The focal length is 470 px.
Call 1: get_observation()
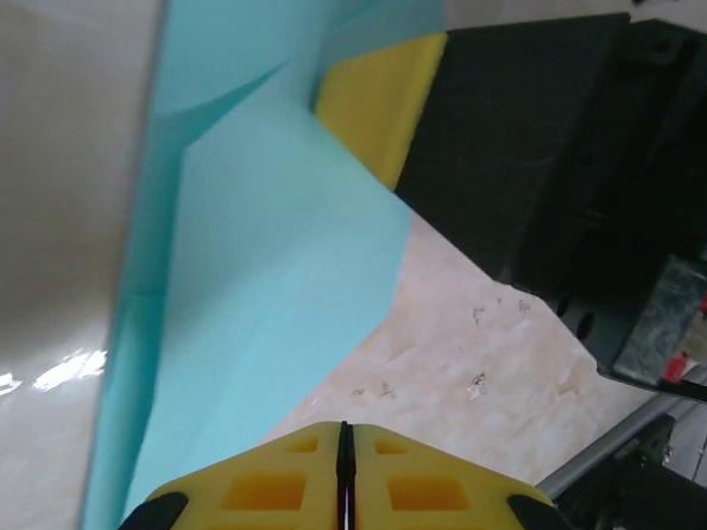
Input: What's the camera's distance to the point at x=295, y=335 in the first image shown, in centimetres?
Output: ~15.0 centimeters.
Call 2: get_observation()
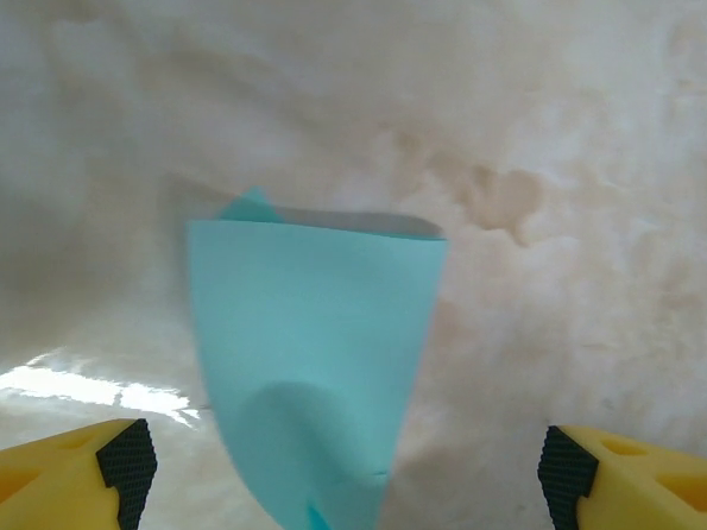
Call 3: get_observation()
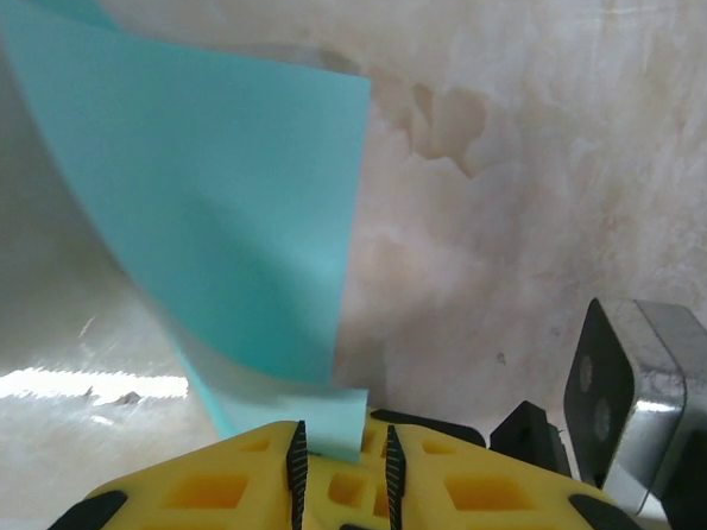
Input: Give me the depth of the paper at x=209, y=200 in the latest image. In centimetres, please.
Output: ~11.3 centimeters.
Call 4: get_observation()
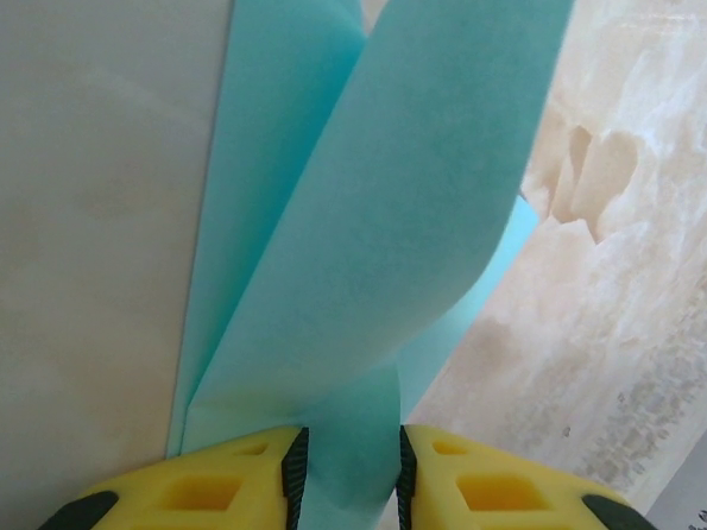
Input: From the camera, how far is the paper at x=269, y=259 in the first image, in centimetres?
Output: ~13.6 centimeters.
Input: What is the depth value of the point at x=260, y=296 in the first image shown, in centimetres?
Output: ~13.8 centimeters.
